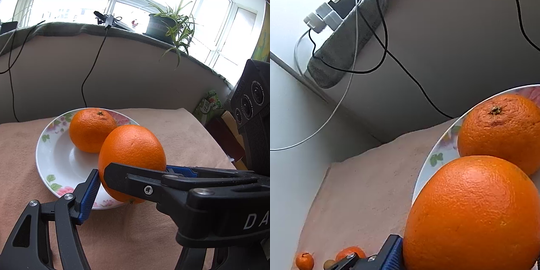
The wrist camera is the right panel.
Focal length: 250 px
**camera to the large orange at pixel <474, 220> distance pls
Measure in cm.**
Around 8 centimetres.

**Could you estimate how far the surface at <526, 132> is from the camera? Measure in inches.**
Roughly 6 inches.

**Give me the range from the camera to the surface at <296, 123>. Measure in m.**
Close to 0.56 metres.

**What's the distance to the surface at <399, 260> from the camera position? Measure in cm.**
I'd estimate 10 centimetres.

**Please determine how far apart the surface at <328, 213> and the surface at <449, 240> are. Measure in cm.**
Best guess: 42 centimetres.

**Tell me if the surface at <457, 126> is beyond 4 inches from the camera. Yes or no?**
Yes.

